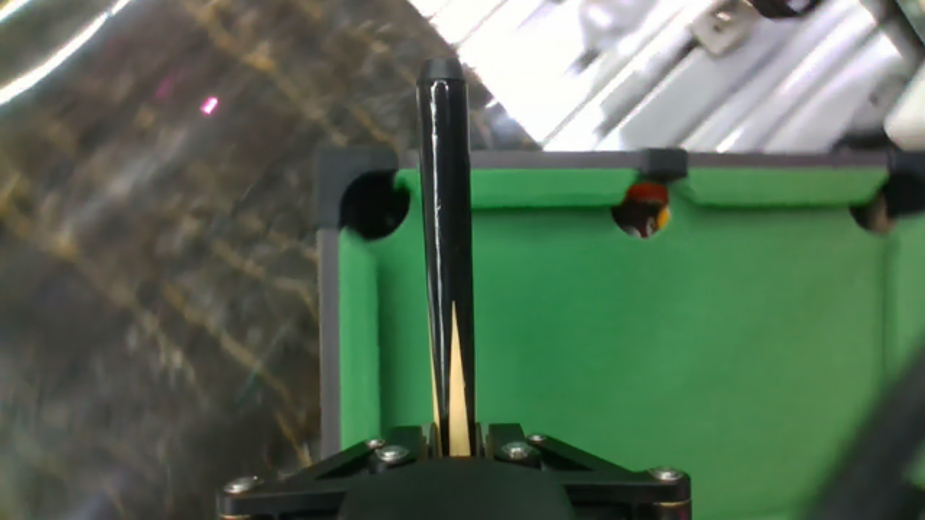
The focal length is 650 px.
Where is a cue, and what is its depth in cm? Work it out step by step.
Pixel: (441, 91)
Edge pixels: (427, 258), (472, 257)
Span in pixels = sqrt((472 - 427)^2 + (258 - 257)^2) = 45 px
Actual span: about 1.1 cm
Depth = focal length * actual span / span in pixels = 650 * 1.1 / 45 = 15.9 cm
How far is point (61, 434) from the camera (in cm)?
35.8
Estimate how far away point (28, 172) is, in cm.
35.3
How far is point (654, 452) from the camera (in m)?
0.361
